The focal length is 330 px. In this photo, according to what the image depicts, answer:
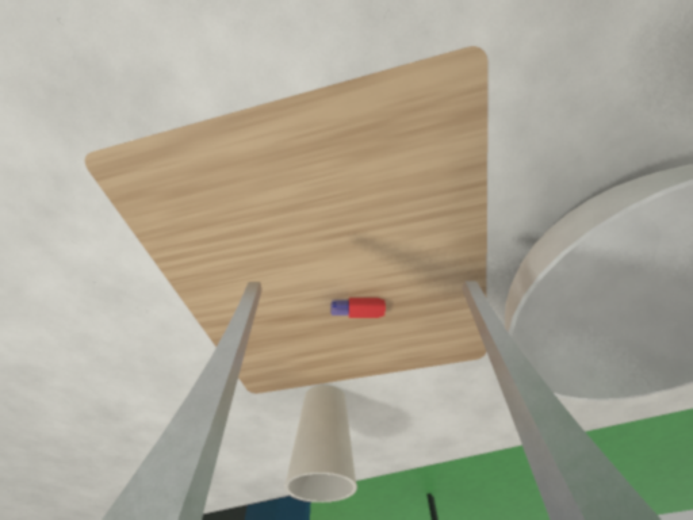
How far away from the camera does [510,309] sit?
0.210m

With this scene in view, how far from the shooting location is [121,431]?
408mm

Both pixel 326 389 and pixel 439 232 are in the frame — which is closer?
pixel 439 232

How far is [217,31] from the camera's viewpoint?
0.172 metres

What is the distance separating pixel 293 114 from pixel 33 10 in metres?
0.138

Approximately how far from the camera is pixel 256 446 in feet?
1.421

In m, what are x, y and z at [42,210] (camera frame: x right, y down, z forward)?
(-0.216, -0.035, 0.232)

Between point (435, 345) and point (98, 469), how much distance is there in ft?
1.696

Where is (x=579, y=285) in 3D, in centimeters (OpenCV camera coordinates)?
(19.4, 2.1, 27.0)

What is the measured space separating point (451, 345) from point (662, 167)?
208 mm

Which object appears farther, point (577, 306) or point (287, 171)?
point (577, 306)

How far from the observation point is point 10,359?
326 mm

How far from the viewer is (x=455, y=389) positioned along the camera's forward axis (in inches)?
14.26

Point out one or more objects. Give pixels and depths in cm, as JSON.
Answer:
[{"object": "bowl", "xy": [612, 293], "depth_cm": 27.4}, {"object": "plug", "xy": [359, 308], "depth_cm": 27.2}, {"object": "cup", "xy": [322, 448], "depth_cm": 29.3}]

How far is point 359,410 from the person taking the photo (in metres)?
0.386

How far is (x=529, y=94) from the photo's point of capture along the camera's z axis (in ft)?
0.627

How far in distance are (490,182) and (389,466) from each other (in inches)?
17.06

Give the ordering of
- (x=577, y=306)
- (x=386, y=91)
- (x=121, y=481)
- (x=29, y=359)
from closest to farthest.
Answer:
(x=386, y=91), (x=577, y=306), (x=29, y=359), (x=121, y=481)
